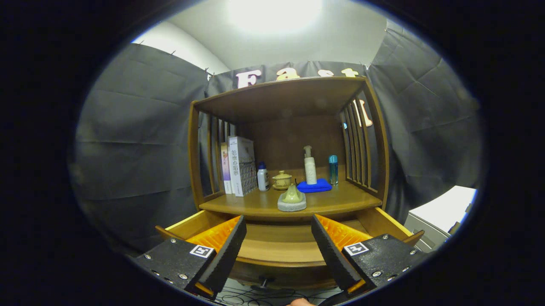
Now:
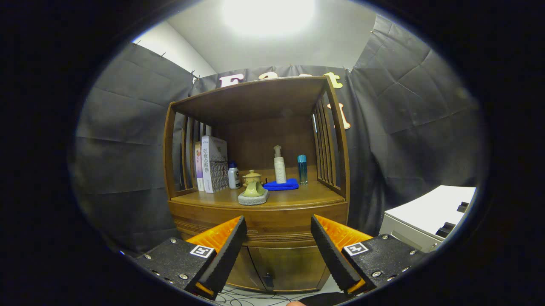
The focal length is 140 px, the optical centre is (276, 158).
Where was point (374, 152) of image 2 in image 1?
[396, 150]
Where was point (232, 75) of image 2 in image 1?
[249, 71]
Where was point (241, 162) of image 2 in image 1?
[268, 162]
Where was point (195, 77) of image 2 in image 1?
[209, 74]
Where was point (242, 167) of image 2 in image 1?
[270, 167]
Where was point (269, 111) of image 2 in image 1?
[298, 110]
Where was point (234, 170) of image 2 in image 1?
[263, 171]
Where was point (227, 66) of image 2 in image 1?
[242, 63]
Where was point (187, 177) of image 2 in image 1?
[214, 180]
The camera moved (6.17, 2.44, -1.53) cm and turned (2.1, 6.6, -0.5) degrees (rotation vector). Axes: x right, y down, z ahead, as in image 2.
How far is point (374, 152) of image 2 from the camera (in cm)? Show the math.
In image 1: (396, 150)
Lens distortion: too large to triangulate
Estimated depth ≈ 92.0 cm
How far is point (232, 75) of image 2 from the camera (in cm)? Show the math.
In image 1: (249, 71)
Lens distortion: too large to triangulate
Estimated depth ≈ 121.6 cm
